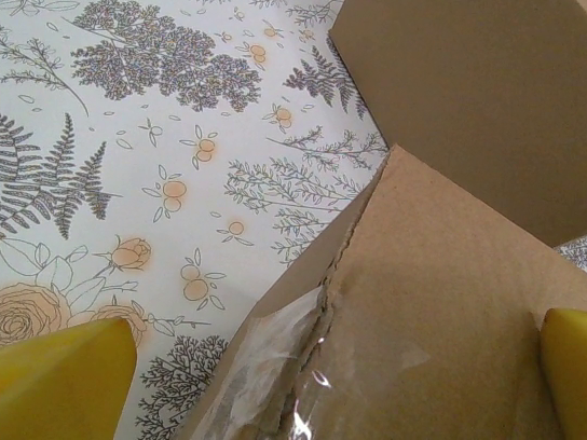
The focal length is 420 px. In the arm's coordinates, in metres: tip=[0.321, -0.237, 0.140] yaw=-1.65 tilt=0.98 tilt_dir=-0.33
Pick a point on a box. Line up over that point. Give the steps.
Box: at (501, 46)
Spot straight below the gripper: (332, 335)
Offset right in the image ≈ 0.106 m
Offset up in the image ≈ 0.148 m
Image right, in the arm's axes = (cos(yaw), sin(yaw)) = (cos(-1.65), sin(-1.65)) = (-0.079, -0.997)
Image up, in the arm's axes = (-sin(yaw), cos(yaw)) = (0.997, -0.079)
Move = offset right * image right + offset up * image up = 0.106 * (-0.079, -0.997) + 0.148 * (0.997, -0.079) = (0.139, -0.117) m
Goal = tip + move = (0.321, -0.237) + (0.139, -0.117) = (0.460, -0.354) m
Length of the move = sqrt(0.139^2 + (-0.117)^2) = 0.182 m
Already lined up (within 0.02 m)? 0.182 >= 0.02, so no
